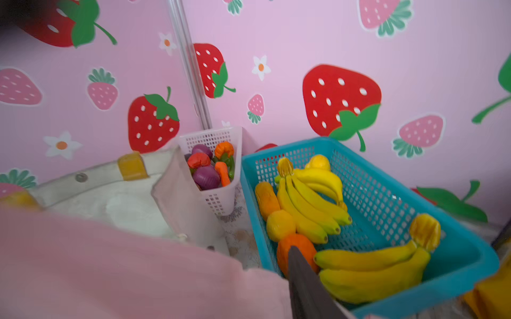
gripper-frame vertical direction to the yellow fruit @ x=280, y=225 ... down
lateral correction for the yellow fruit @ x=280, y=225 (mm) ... right by 53
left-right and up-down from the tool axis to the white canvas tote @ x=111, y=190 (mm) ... left by 210, then down by 78
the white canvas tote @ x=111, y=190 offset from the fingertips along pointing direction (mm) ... 159
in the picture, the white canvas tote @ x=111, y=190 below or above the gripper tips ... above
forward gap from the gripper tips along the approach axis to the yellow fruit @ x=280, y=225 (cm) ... 17.1
